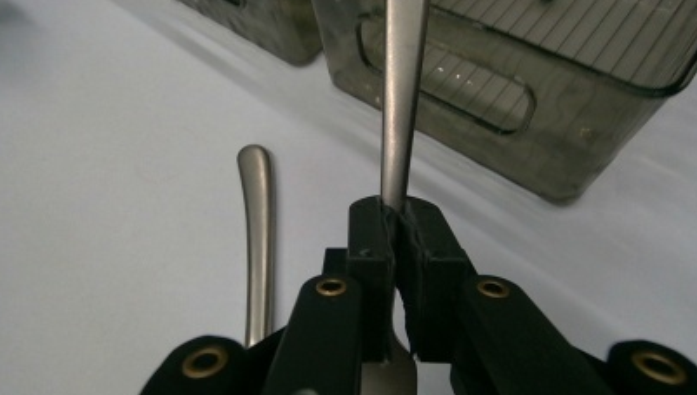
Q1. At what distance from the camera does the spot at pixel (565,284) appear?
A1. 155 millimeters

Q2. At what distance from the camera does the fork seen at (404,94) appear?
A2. 84 millimeters

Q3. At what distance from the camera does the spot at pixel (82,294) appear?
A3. 189 millimeters

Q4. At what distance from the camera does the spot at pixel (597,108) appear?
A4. 120 millimeters

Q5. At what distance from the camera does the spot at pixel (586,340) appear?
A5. 144 millimeters

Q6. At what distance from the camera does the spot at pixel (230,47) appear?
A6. 257 millimeters

